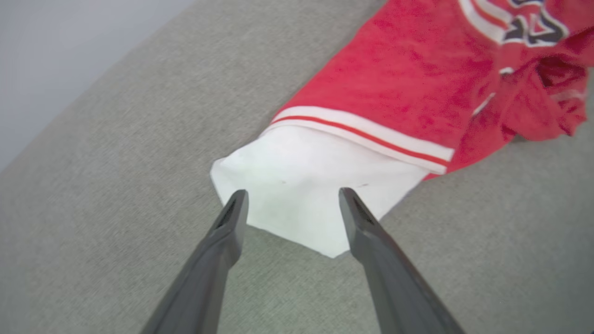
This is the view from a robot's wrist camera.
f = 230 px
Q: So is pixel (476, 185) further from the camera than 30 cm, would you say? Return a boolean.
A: False
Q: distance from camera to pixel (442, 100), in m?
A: Looking through the camera, pixel (442, 100) is about 0.176 m away.
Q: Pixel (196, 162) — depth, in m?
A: Along the camera's viewing axis, pixel (196, 162) is 0.208 m out.
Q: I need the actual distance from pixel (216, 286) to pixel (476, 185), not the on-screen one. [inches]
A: The vector from pixel (216, 286) to pixel (476, 185) has a length of 8.0 in.
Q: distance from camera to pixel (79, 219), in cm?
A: Along the camera's viewing axis, pixel (79, 219) is 21.2 cm out.
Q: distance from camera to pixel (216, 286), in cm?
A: The distance between the lens and pixel (216, 286) is 6.6 cm.
